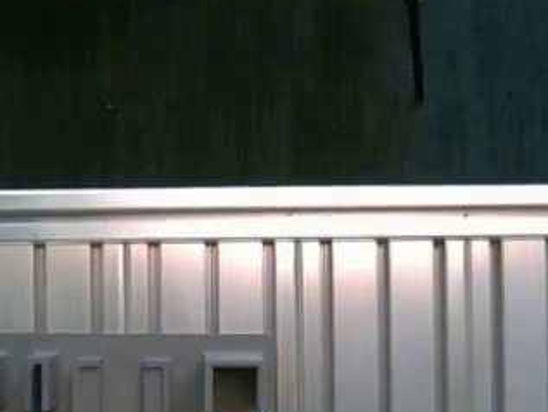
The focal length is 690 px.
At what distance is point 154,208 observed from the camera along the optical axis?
471mm

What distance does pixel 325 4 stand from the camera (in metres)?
1.375

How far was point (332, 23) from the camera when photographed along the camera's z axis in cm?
137.1

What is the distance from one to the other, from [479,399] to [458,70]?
100.7cm

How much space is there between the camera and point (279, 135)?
1332 mm

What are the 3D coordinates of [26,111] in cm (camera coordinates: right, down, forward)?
(-47.3, -17.9, 130.5)

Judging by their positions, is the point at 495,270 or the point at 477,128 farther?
the point at 477,128

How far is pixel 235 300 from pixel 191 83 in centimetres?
92.4

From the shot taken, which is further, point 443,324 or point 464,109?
point 464,109

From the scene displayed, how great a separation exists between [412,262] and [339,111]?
0.892m

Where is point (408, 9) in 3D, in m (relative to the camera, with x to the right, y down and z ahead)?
(0.236, -0.344, 1.285)

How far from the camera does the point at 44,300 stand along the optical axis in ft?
1.504

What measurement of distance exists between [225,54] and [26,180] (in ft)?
1.473

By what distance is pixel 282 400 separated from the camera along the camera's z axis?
0.463 meters

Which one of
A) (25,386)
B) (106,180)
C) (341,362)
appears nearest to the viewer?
(25,386)

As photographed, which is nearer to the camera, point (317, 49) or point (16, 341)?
point (16, 341)

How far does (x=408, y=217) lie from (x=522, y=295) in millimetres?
97

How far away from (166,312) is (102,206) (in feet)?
0.279

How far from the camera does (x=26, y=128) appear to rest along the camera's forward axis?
1300 mm

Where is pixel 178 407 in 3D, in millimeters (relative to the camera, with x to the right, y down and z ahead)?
(-64, 135, 444)

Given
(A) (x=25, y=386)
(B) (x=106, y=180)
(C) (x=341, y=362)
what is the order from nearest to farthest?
(A) (x=25, y=386) < (C) (x=341, y=362) < (B) (x=106, y=180)

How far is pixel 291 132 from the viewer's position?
4.380 ft

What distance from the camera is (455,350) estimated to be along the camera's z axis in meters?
0.478
